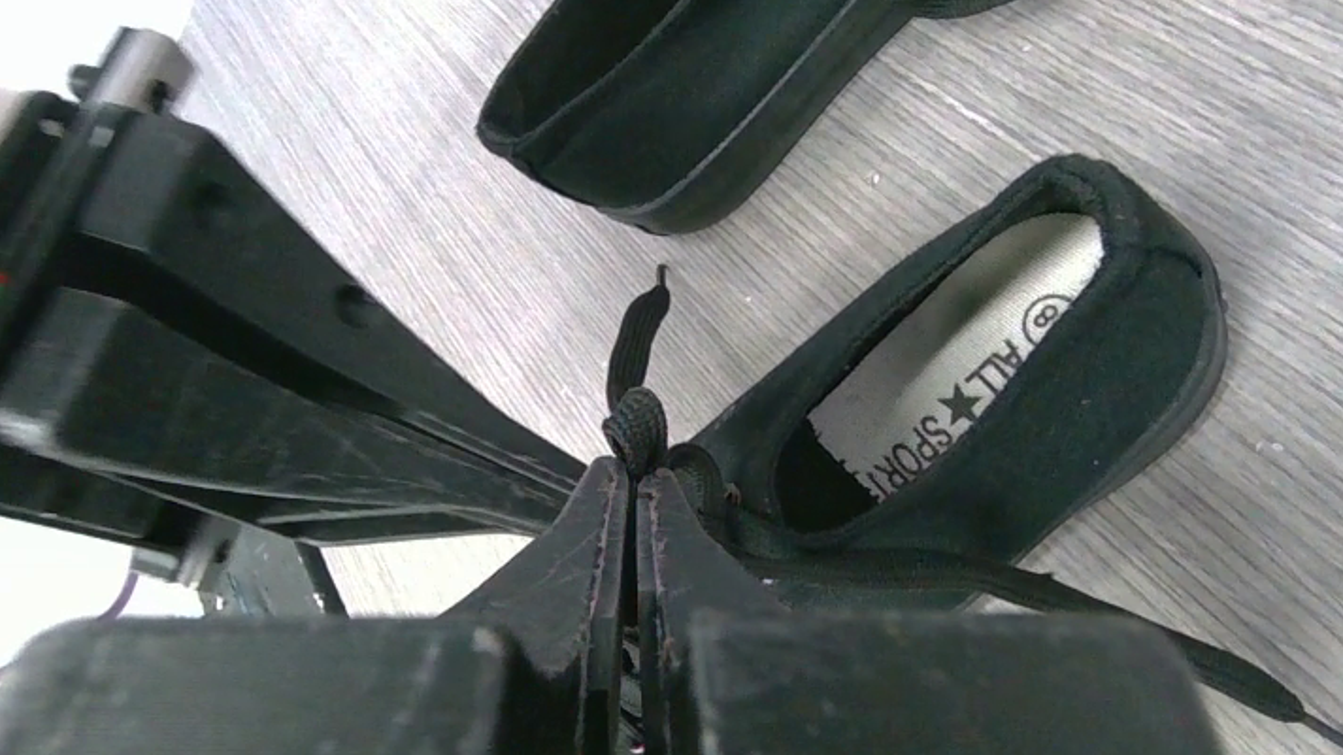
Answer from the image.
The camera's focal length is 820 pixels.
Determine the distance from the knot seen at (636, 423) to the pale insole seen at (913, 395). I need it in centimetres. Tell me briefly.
Close to 9.9 cm.
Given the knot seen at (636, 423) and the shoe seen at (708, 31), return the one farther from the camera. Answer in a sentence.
The shoe sits farther back.
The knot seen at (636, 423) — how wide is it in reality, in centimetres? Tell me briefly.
1.1 cm
